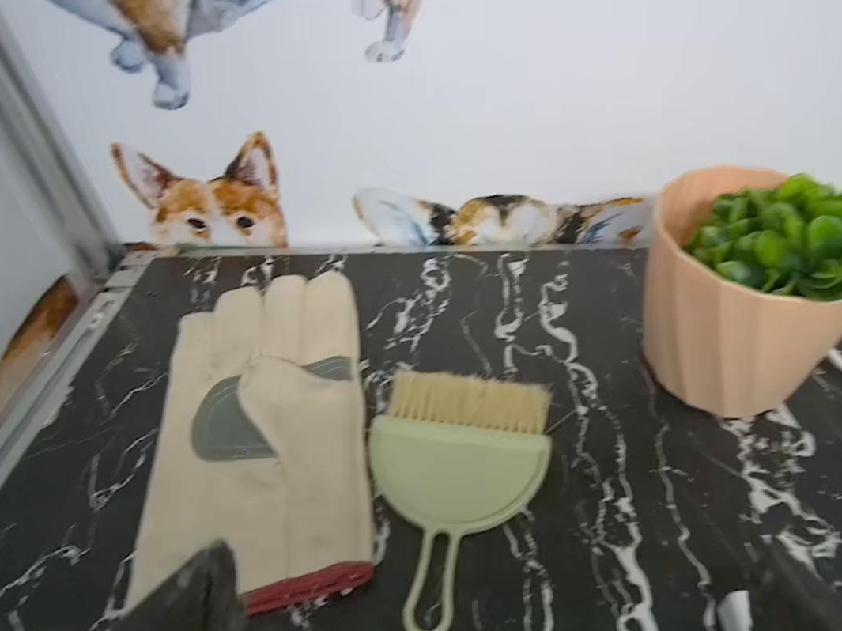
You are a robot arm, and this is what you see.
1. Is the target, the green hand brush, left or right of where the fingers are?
Left.
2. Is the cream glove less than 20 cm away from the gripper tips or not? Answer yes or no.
No.
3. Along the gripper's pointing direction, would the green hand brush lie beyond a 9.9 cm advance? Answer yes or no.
Yes.
